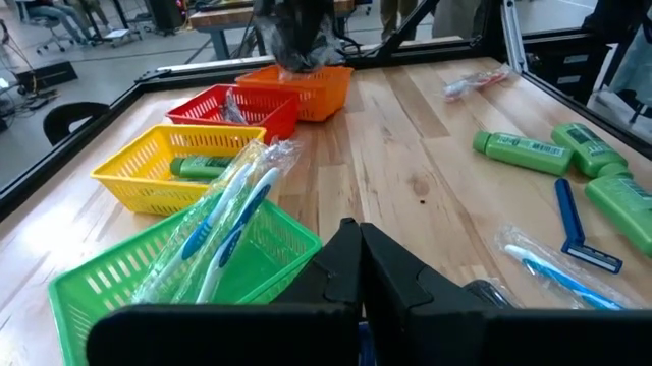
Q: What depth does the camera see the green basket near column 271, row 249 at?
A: 28.9 cm or so.
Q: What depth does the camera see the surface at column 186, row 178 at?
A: 40.2 cm or so.
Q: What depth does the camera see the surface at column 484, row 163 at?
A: 38.7 cm or so.
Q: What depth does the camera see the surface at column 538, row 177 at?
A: 35.6 cm or so.
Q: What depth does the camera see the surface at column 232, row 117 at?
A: 49.0 cm or so.
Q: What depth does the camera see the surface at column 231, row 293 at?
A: 26.8 cm or so.
